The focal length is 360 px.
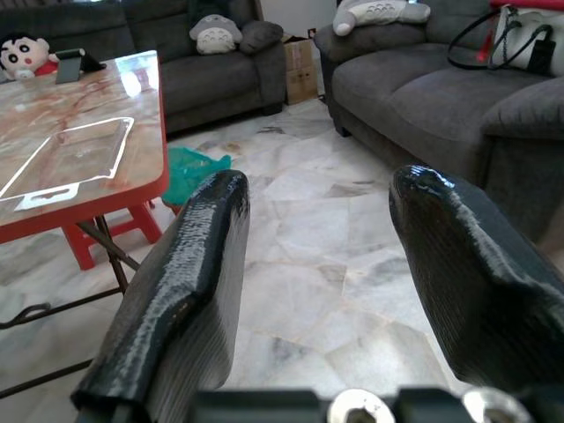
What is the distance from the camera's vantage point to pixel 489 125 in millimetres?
882

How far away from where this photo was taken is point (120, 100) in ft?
2.027

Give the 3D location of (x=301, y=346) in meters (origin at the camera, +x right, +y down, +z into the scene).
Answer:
(0.066, 0.384, 0.987)

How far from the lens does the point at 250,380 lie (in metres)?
0.931

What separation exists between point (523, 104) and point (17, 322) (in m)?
1.449

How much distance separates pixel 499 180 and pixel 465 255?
102.7 cm

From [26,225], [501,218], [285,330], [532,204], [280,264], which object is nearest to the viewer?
[501,218]

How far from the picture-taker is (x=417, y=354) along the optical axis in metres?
0.908

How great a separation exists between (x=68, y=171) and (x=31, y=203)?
0.075m

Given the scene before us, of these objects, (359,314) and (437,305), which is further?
(359,314)

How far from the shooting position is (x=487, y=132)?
894mm

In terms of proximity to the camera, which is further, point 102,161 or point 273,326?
point 273,326

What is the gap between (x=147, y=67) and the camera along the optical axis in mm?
830

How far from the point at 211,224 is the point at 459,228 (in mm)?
44

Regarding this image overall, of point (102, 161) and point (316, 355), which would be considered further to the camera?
point (316, 355)

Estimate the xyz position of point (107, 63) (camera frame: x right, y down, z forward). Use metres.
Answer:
(-0.458, -0.390, 0.958)

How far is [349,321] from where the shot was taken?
3.371ft

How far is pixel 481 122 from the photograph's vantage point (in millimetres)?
920

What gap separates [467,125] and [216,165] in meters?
0.770

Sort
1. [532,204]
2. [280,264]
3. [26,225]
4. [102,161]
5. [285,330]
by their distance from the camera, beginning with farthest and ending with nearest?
[280,264] > [285,330] > [532,204] > [102,161] > [26,225]

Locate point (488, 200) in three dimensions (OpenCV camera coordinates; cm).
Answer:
(4.1, -0.1, 6.8)

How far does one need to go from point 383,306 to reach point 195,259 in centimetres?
107.9

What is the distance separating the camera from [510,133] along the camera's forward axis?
0.838 meters
